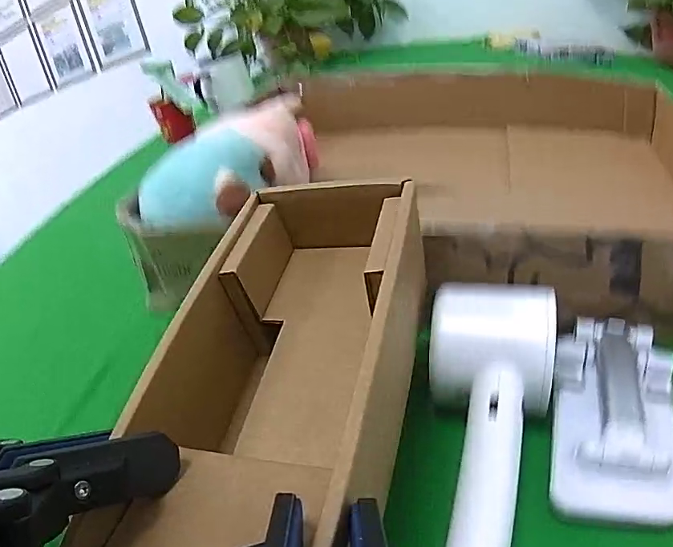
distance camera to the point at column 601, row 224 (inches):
13.2
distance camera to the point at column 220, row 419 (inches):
7.4
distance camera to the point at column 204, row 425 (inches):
7.0
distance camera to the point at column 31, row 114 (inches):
66.3
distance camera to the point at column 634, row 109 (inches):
17.8
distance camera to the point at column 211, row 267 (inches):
7.8
